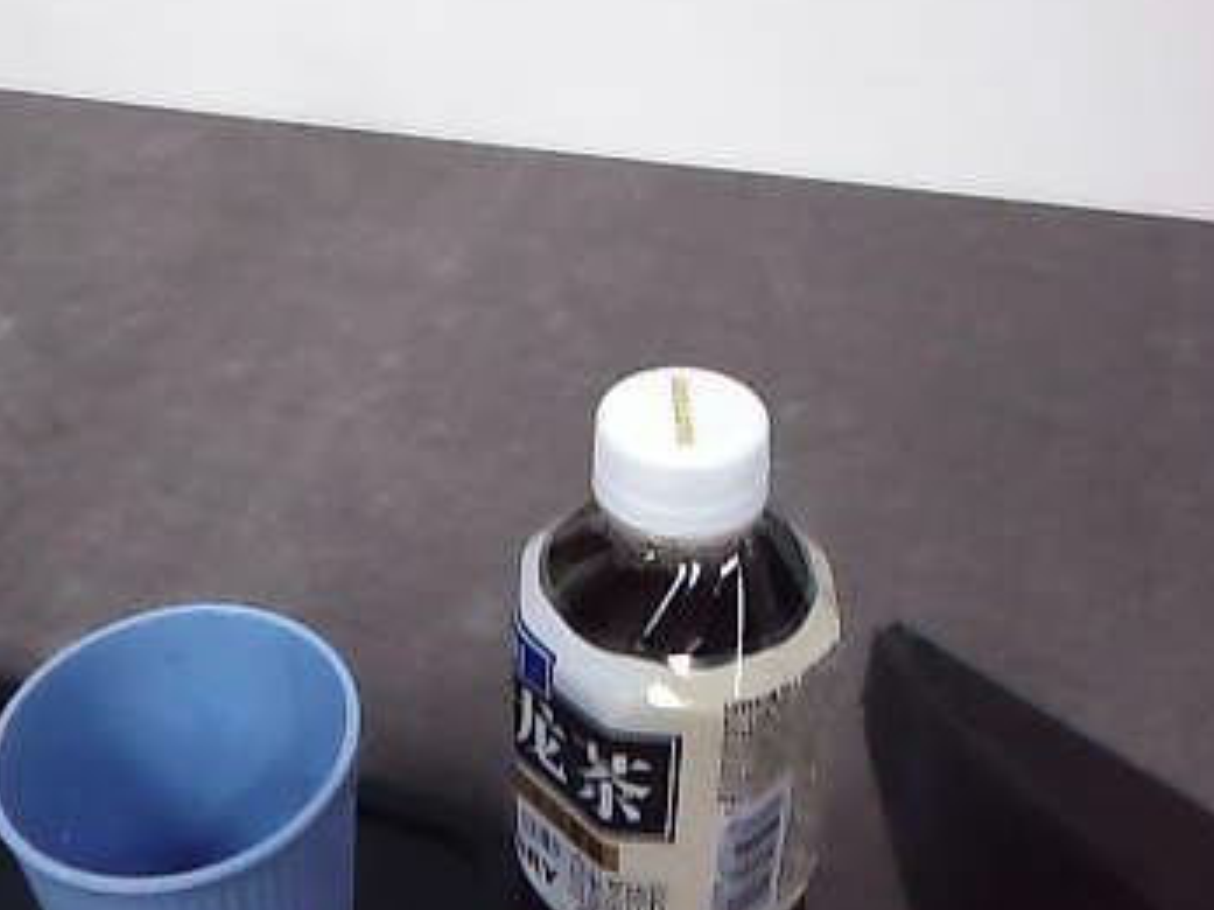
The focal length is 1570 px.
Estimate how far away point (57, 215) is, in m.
0.78
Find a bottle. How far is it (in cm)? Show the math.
Position in the image: (676, 607)
Opposite edges: (516, 759), (820, 759)
Span in pixels = 820 - 516 = 304 px
Real span ≈ 5.7 cm
Depth = focal length · real span / span in pixels = 1570 · 5.7 / 304 = 29.4 cm
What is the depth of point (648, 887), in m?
0.30
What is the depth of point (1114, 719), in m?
0.48
